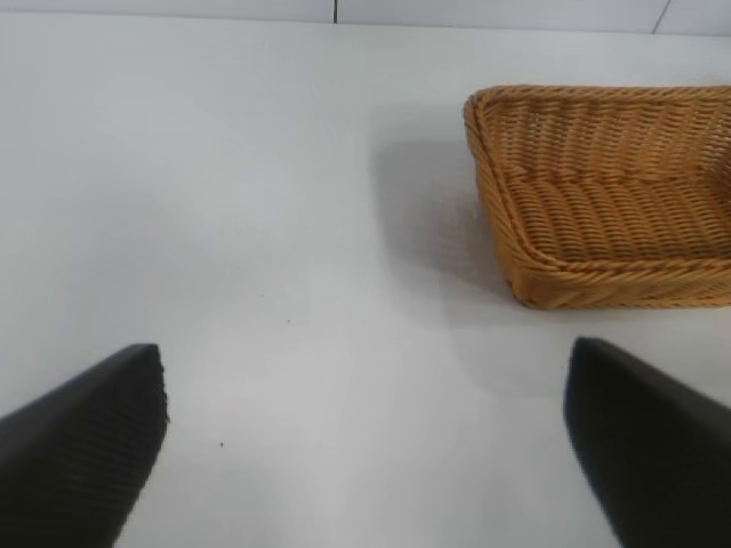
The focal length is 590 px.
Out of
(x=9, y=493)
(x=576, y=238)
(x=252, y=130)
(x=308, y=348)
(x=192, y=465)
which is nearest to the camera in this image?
(x=9, y=493)

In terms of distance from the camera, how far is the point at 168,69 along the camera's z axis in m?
0.585

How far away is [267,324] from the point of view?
1.367 ft

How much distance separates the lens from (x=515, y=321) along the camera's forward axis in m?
0.436

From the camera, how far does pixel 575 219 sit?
487 millimetres

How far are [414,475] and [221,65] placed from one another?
17.35 inches

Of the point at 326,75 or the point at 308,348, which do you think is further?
the point at 326,75

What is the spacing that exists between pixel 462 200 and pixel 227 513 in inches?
11.99

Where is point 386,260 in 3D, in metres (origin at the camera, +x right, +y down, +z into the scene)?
(0.011, 0.002, 0.461)

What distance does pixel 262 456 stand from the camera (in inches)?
14.18

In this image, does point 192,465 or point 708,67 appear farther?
point 708,67

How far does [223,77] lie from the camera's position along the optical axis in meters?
0.585

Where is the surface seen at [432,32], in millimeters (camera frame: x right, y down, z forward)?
(67, -255, 668)

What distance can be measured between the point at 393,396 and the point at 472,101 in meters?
0.234

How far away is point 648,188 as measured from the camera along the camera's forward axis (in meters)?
0.516

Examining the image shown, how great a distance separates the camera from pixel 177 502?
1.114 feet

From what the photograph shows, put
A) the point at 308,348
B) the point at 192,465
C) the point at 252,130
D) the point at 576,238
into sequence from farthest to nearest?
the point at 252,130 → the point at 576,238 → the point at 308,348 → the point at 192,465

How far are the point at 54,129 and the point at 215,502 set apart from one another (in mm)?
362

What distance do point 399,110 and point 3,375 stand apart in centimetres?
39.4

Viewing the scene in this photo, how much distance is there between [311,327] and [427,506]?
14.2 centimetres

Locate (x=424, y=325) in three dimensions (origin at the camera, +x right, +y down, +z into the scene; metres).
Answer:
(0.037, 0.049, 0.427)

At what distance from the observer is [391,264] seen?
459 mm
